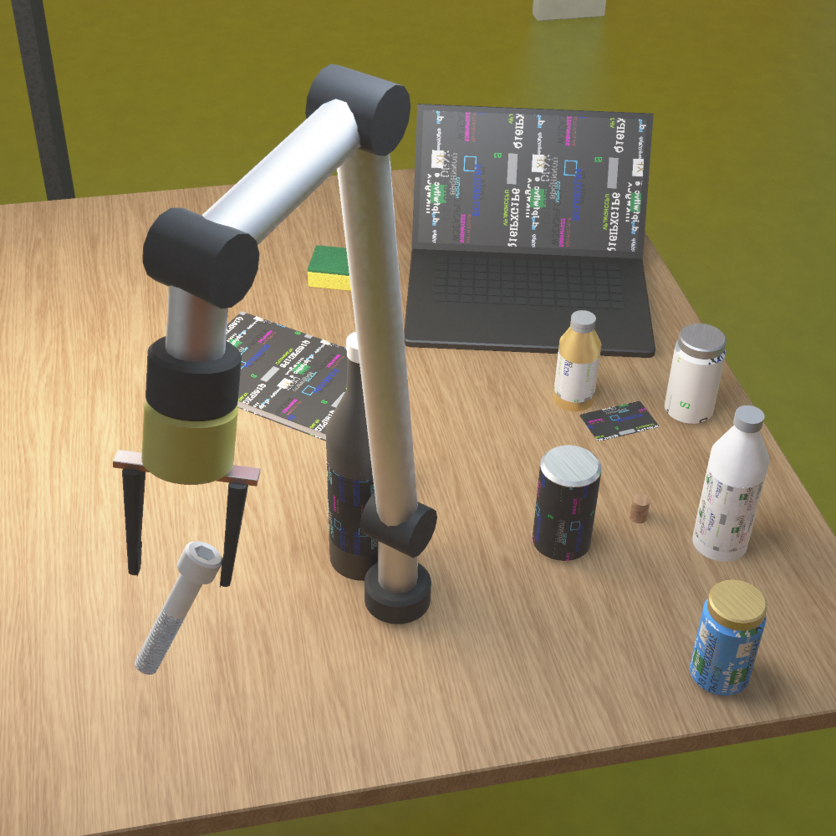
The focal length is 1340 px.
Q1. Camera-to-card at <619, 420> range? A rough figure will do.
A1. 168 cm

Q2. I want to know how far the bolt at <190, 581> is from the camera. A rough figure will do.
A2. 103 cm

Q3. What's the distance from my viewpoint to the bottle at <578, 364>? A rough figure will do.
A3. 165 cm

Q4. What's the range from the camera to pixel <700, 294>? A rough figure will do.
A4. 340 cm

Q5. Say the depth of pixel <779, 824>. A rough figure will do.
A5. 223 cm

Q6. What depth does the camera see pixel <583, 554> at? A rough figure will do.
A6. 150 cm

